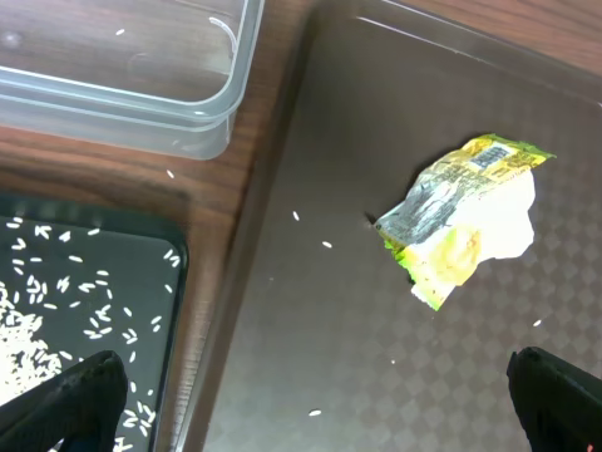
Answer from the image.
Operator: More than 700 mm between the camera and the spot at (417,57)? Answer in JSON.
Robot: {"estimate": false}
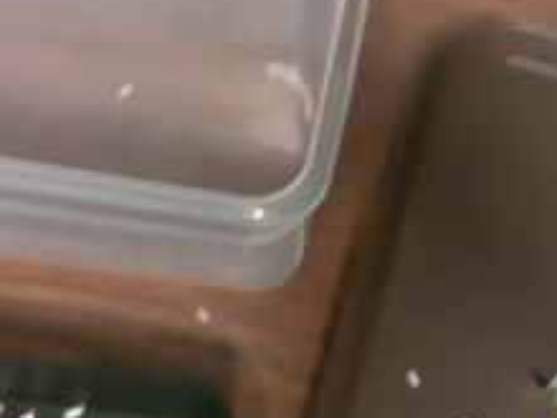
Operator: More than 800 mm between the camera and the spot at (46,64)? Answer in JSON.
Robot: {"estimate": false}
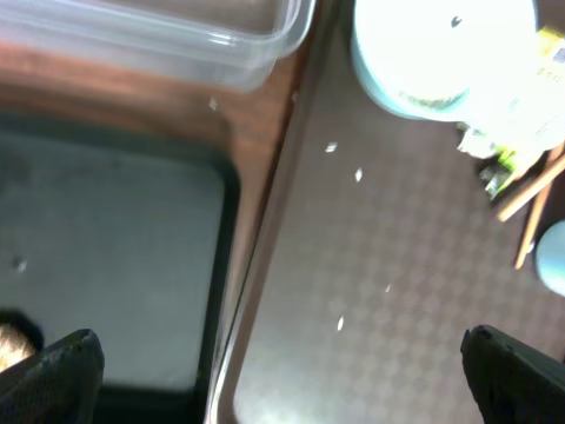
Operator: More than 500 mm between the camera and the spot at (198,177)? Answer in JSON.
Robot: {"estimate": false}
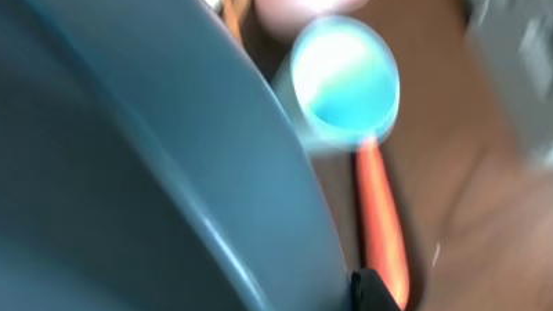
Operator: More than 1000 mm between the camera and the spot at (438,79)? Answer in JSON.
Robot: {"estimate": false}
